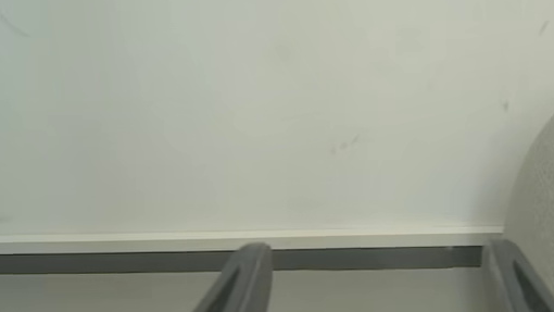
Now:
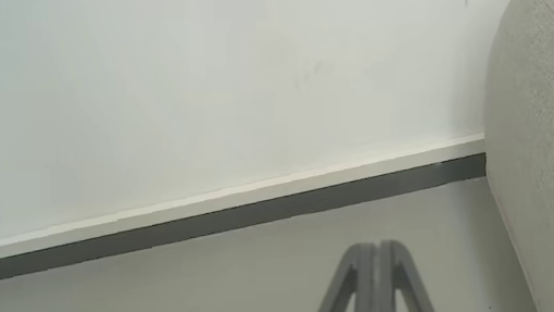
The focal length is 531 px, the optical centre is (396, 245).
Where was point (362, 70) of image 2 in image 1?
[398, 148]
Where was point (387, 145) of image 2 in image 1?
[406, 220]
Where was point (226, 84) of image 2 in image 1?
[268, 136]
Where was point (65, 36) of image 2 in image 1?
[128, 63]
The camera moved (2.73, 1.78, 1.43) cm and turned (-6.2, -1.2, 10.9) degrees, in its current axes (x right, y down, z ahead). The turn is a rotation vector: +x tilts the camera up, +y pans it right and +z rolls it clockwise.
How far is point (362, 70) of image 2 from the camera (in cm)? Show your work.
Match in image 1: (398, 148)
Lens distortion: small
Corrected for the turn = (398, 148) rotated by (6.2, 1.2, -10.9) degrees = (385, 88)
Parallax in x = 385 - 362 = 23 px
Pixels from centre = 385 - 396 = -11 px
Depth = (focal length * move right - pixels from centre * move ahead) / parallax = (531 * 2.73 - (-11) * 1.43) / 23 = (1449.63 - (-15.73)) / 23 = 1465.36 / 23 = 63.7 cm
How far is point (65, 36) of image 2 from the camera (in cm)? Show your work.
Match in image 1: (128, 63)
Lens distortion: too large to triangulate
Depth by eye: about 56.0 cm
